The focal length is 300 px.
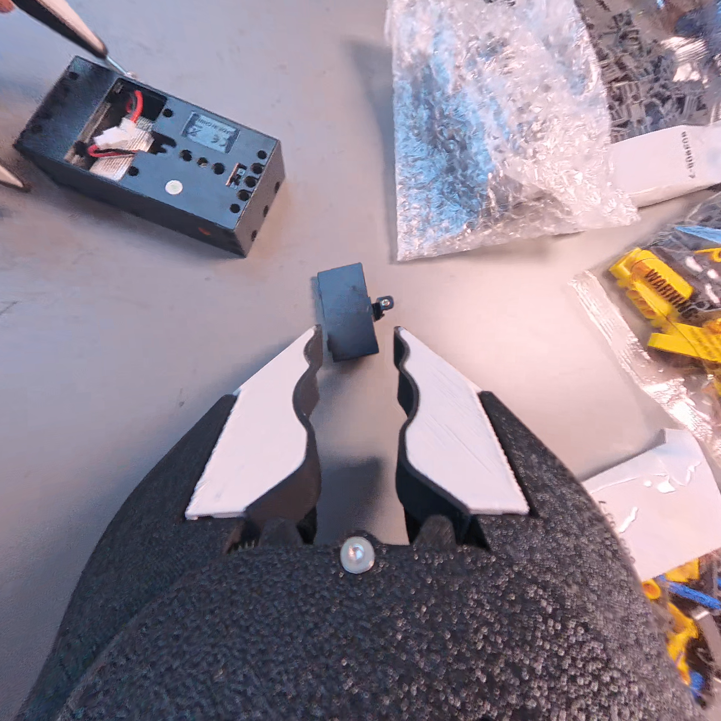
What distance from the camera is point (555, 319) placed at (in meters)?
0.182

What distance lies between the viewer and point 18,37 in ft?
0.553

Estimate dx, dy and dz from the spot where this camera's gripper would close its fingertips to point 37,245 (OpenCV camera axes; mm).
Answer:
(-164, -44, 1)

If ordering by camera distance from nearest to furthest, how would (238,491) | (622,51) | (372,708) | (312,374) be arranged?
(372,708)
(238,491)
(312,374)
(622,51)

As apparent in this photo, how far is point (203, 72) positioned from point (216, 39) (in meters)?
0.025

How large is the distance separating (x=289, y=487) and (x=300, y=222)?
151mm

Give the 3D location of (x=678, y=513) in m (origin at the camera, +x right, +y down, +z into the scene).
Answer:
(0.154, 0.074, 0.146)

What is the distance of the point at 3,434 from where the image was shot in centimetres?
13.9

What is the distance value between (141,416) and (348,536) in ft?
0.384

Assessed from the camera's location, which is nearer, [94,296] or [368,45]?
[94,296]

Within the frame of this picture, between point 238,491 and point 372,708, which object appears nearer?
point 372,708

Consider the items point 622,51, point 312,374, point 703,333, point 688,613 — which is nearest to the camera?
point 312,374

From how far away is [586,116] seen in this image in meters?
0.151

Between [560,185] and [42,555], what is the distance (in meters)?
0.297

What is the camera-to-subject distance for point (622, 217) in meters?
0.159

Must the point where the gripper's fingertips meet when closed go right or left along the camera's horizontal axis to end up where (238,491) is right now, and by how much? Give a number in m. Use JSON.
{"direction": "left", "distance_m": 0.027}

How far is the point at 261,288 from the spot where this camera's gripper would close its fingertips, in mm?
60

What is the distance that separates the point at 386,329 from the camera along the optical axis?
0.555 feet

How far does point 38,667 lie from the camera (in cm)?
12.6

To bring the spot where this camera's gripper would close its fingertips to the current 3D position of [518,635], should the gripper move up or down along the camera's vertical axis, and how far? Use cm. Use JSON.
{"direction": "down", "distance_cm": 5.4}

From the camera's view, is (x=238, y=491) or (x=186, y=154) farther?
(x=186, y=154)

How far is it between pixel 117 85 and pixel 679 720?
0.866 feet

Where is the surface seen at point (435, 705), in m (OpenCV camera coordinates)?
(0.009, 0.043, 0.038)

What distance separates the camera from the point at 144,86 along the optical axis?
146 mm

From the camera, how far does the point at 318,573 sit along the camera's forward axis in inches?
1.94

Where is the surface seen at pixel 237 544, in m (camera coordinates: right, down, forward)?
(-0.024, 0.035, 0.058)

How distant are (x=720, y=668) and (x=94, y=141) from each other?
0.382 metres
